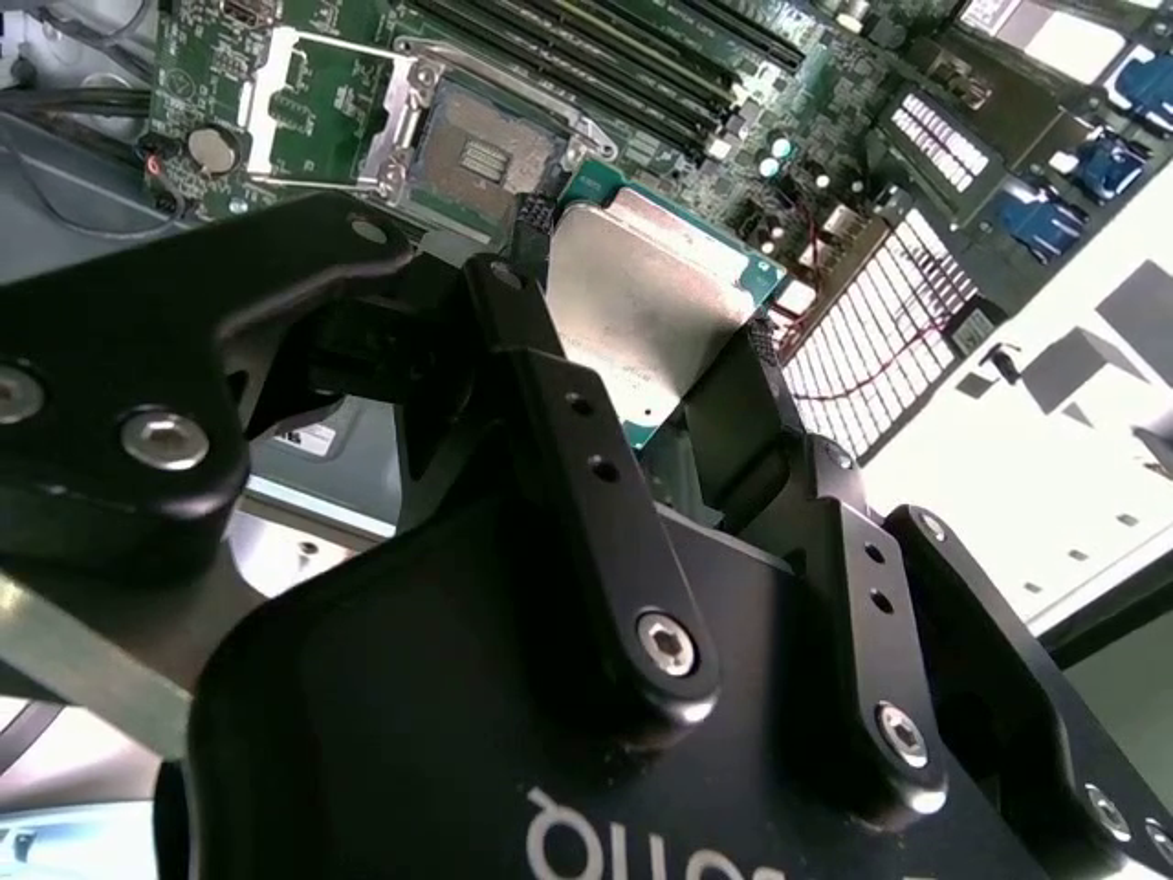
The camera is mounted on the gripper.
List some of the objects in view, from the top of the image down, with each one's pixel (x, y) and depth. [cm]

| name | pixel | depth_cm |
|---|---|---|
| black RAM slot | [473, 28] | 29.0 |
| black RAM slot | [633, 50] | 29.4 |
| black RAM slot | [596, 59] | 29.6 |
| green motherboard | [437, 112] | 31.1 |

